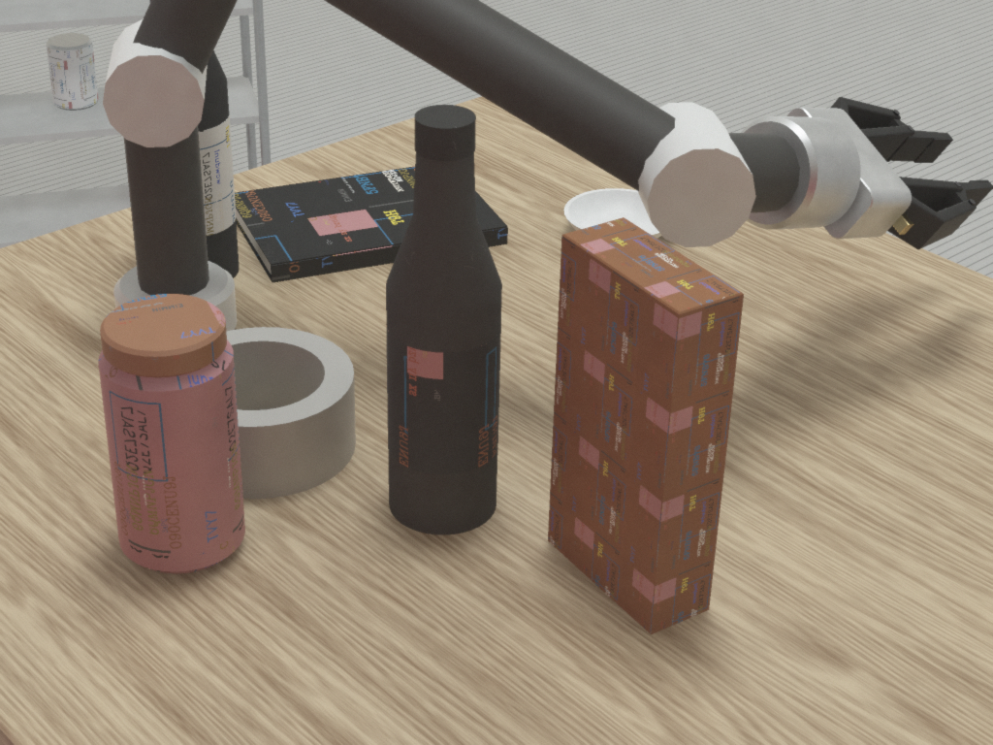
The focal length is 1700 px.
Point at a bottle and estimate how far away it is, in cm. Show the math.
Pixel: (443, 340)
Edges: (386, 320), (500, 320)
Span in the image = 500 - 386 = 114 px
Physical span ≈ 5.9 cm
Distance = focal length * physical span / span in the image = 1700 * 5.9 / 114 = 88.0 cm
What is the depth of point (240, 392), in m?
1.015
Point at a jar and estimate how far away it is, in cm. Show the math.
Pixel: (172, 432)
Edges: (161, 294), (181, 572)
Span in the image = sqrt((181 - 161)^2 + (572 - 294)^2) = 279 px
Physical span ≈ 14.5 cm
Distance = focal length * physical span / span in the image = 1700 * 14.5 / 279 = 88.4 cm
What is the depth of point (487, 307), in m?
0.860
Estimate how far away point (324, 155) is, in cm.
134.5
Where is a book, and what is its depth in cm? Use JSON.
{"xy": [337, 223], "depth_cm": 121.1}
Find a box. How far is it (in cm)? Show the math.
Pixel: (641, 419)
Edges: (636, 620), (654, 236)
Span in the image = sqrt((654 - 636)^2 + (620 - 236)^2) = 384 px
Physical span ≈ 19.6 cm
Distance = focal length * physical span / span in the image = 1700 * 19.6 / 384 = 86.8 cm
